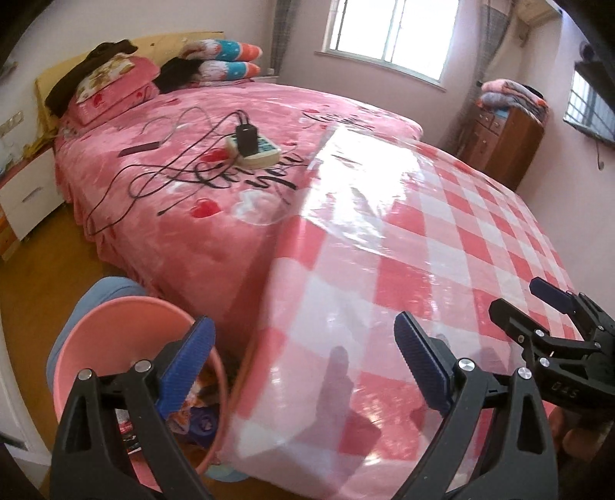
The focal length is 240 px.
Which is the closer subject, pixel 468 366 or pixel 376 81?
pixel 468 366

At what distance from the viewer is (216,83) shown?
1.448 metres

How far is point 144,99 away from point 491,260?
180.3 centimetres

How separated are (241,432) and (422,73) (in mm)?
2975

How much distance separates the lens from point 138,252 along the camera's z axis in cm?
36.0

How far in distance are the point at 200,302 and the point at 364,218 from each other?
9.78 inches

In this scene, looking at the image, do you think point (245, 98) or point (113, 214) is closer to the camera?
point (113, 214)

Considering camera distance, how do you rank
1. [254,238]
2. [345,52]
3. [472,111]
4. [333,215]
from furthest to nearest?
1. [345,52]
2. [472,111]
3. [254,238]
4. [333,215]

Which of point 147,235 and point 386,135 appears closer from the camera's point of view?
point 147,235

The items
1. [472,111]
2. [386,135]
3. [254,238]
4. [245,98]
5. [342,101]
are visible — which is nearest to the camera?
[254,238]

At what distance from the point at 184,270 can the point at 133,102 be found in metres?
1.442

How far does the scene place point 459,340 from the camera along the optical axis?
157 mm

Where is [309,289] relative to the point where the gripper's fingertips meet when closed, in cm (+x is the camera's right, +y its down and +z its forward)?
(0.4, -0.9, 3.3)

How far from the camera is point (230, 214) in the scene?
0.356 meters

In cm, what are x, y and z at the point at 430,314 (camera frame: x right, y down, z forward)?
(10.6, 5.3, 17.3)

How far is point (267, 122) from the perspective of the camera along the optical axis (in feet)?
2.447

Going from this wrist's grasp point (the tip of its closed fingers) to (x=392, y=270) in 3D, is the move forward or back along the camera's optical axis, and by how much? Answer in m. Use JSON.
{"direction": "forward", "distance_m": 0.072}

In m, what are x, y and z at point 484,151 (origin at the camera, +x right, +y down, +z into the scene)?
(1.308, -0.728, 1.231)

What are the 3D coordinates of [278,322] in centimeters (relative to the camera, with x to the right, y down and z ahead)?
(-1.5, 4.2, 13.4)

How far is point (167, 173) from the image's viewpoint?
440 millimetres

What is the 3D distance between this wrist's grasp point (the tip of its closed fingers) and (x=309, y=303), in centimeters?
2.5

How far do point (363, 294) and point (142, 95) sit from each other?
1.703 m

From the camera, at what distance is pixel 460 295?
19.2 centimetres

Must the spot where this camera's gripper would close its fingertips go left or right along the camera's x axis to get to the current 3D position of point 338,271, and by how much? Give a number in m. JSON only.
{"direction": "right", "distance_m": 0.027}

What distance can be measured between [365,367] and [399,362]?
0.086 feet

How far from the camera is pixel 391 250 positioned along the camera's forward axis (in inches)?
8.66

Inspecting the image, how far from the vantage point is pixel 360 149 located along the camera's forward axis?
400 mm
